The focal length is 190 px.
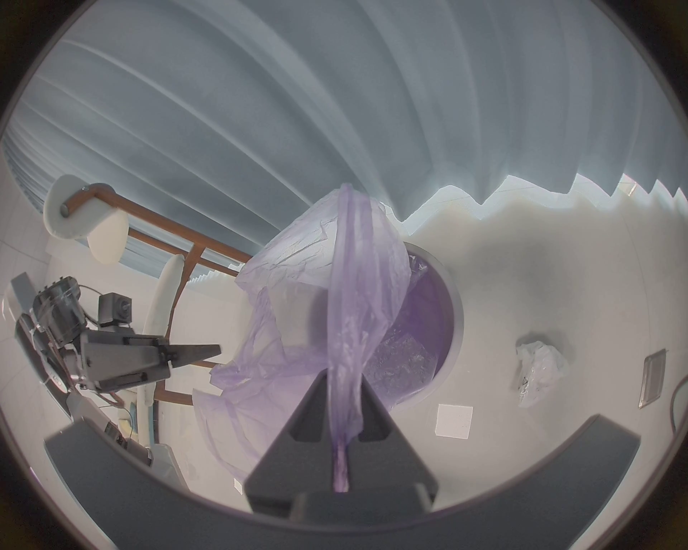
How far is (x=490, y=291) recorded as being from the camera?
33.3cm

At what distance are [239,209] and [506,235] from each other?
0.800m

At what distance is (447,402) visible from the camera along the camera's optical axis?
0.307m

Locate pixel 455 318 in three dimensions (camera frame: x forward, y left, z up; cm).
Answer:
(17.3, -12.0, -4.3)

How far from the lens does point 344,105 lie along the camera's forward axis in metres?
0.223

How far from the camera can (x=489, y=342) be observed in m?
0.303

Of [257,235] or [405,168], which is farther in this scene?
[257,235]

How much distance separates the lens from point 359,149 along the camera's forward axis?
29.8cm

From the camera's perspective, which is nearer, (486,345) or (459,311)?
(459,311)

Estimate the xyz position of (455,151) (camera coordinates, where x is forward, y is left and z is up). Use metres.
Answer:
(0.306, -0.241, 0.266)

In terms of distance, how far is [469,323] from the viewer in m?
0.339

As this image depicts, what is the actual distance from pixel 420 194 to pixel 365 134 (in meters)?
0.217

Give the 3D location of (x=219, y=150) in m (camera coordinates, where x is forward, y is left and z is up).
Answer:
(0.353, 0.304, 0.315)

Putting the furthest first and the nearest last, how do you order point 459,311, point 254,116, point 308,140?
point 308,140
point 254,116
point 459,311

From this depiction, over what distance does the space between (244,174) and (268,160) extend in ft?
0.450

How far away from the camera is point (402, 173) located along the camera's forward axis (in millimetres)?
357

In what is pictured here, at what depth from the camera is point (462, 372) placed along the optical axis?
0.313 meters

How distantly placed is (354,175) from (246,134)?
0.280m

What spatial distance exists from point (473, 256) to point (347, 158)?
38.3 cm

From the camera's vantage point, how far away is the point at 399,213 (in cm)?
45.3

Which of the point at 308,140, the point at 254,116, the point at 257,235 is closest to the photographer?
the point at 254,116

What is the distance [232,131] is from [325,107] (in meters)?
0.187

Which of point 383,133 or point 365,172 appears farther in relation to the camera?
point 365,172
